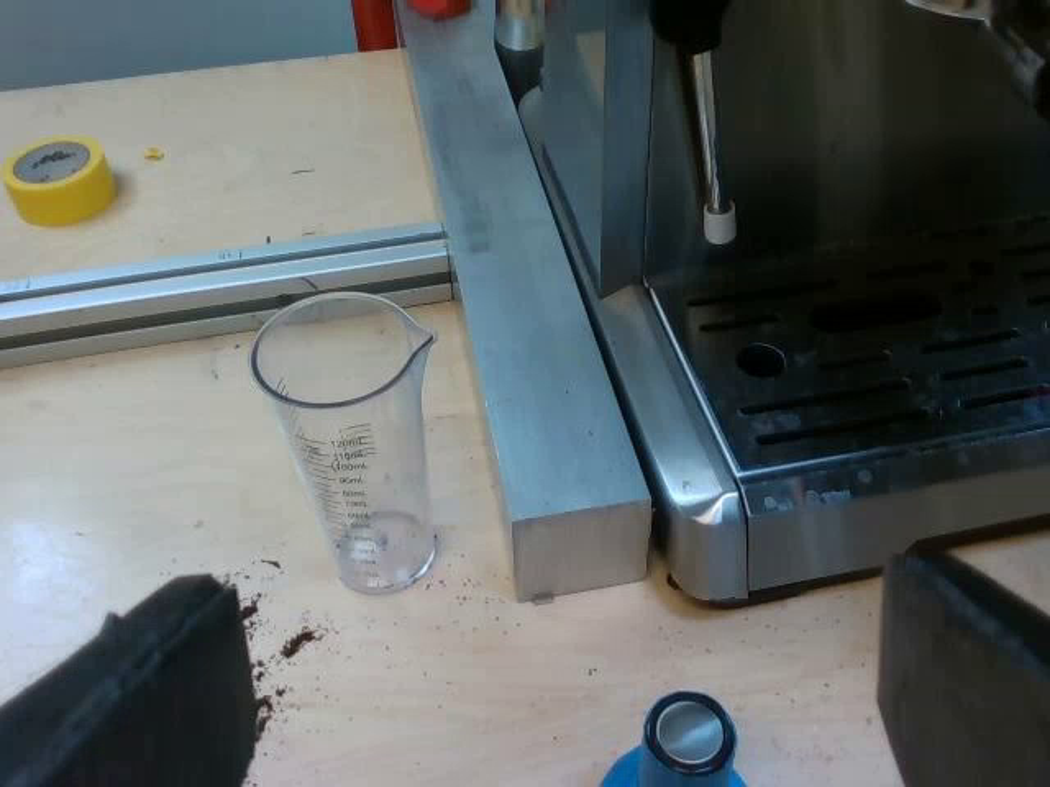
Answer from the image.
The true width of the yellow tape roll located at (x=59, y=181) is 5.4 centimetres.
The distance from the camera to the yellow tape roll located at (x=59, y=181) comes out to 55.1 centimetres.
